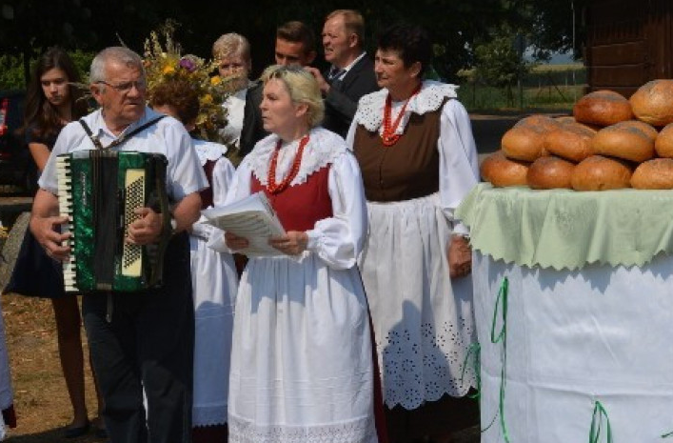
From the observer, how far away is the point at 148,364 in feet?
18.4

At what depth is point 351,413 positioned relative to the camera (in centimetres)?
549

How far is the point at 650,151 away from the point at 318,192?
1.44m

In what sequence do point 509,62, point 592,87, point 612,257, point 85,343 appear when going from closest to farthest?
point 612,257
point 85,343
point 592,87
point 509,62

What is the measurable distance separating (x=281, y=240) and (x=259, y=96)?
1.88 m

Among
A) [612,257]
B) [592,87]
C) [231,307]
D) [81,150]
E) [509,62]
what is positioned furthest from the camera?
[509,62]

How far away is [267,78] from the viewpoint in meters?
5.64

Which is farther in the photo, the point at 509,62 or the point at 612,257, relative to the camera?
the point at 509,62

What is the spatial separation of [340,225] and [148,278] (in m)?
0.76

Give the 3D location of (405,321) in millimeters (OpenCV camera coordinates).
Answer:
(301, 438, 6173)

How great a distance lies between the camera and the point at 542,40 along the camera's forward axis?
65.6m

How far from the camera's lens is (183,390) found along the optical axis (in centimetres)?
570

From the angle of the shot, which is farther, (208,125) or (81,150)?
(208,125)

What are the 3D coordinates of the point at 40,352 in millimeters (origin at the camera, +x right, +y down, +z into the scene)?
(-2107, 935, 10001)

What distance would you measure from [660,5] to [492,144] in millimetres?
14734

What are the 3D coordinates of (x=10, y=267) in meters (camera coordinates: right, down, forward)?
(-2.81, 0.39, 12.15)

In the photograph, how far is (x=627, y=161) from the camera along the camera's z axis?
15.2ft

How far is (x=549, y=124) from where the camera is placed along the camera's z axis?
4994 mm

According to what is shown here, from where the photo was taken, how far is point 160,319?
219 inches

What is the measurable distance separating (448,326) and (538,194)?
1.68 m

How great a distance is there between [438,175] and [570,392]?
5.82 feet

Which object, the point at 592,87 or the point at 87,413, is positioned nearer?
the point at 87,413

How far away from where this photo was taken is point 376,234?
622 cm
